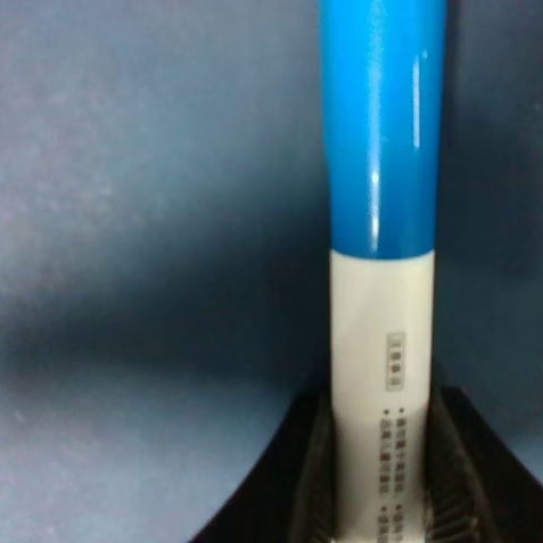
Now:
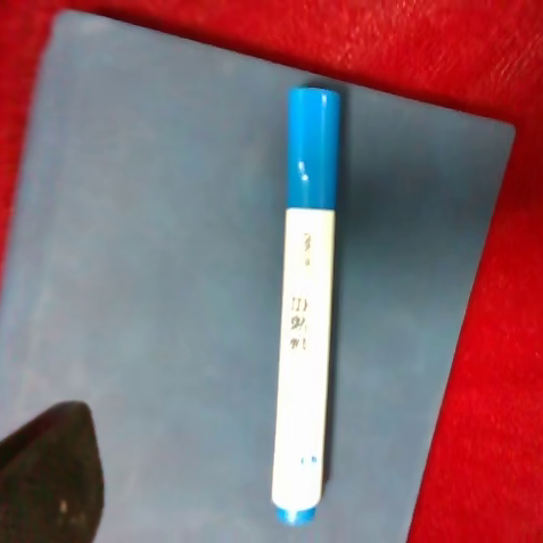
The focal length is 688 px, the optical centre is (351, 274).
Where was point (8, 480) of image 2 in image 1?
on the gripper
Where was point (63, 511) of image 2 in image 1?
on the gripper
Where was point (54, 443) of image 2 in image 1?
on the gripper
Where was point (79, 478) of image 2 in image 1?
on the gripper
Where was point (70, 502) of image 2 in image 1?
on the gripper
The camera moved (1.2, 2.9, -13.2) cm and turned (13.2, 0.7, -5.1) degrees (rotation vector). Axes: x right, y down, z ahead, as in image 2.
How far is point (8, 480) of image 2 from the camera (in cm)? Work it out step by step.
Same point in image 1: it moves with the camera, so can't triangulate
Depth ≈ 9.5 cm
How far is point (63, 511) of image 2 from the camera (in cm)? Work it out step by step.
Same point in image 1: it moves with the camera, so can't triangulate
Depth ≈ 10.9 cm
